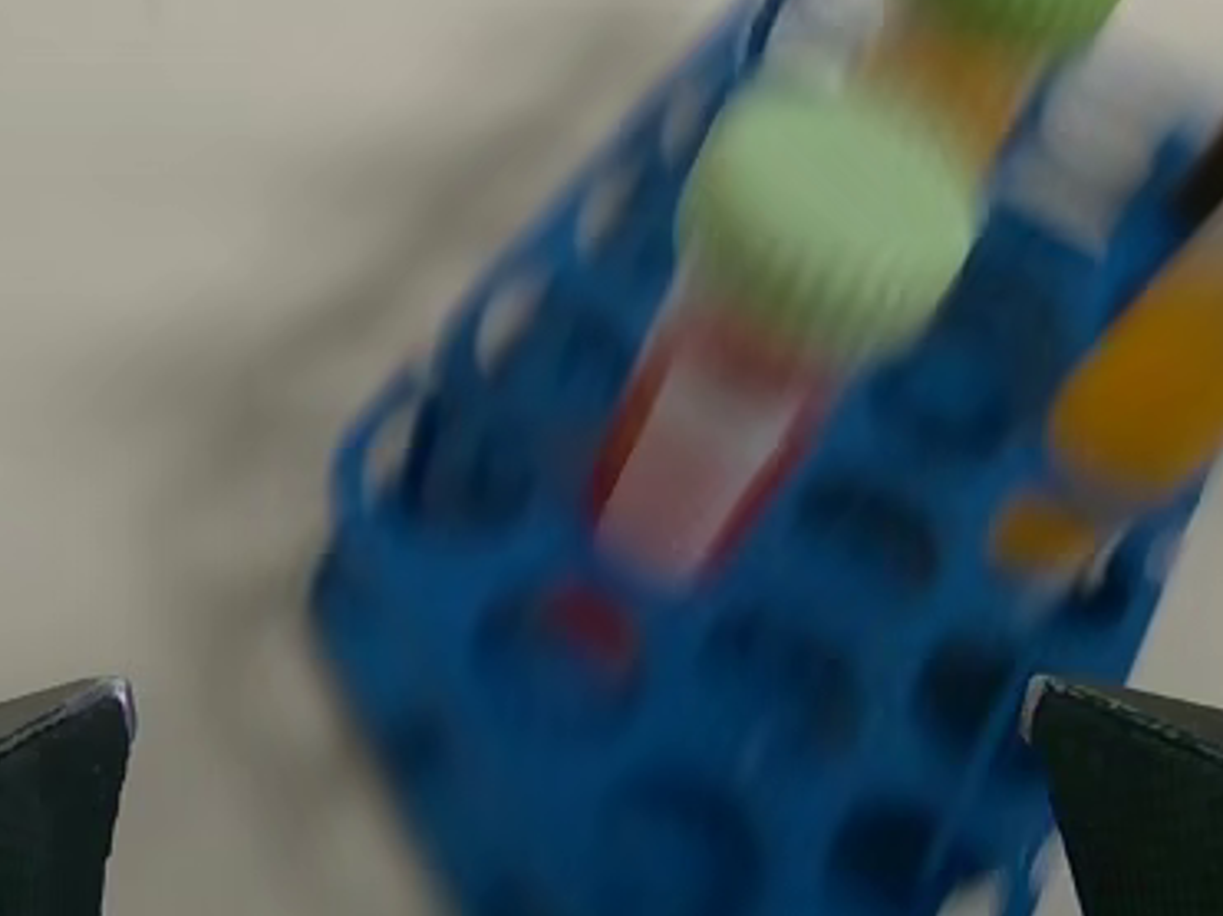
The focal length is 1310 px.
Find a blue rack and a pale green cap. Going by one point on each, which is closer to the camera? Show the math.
Blue rack: pixel (713, 812), depth ≈ 19.6 cm
Pale green cap: pixel (825, 202), depth ≈ 16.1 cm
Depths: 16.1 < 19.6
Closer to the camera: pale green cap
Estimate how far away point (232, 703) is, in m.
0.23
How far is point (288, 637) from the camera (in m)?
0.24
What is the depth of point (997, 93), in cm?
21.4
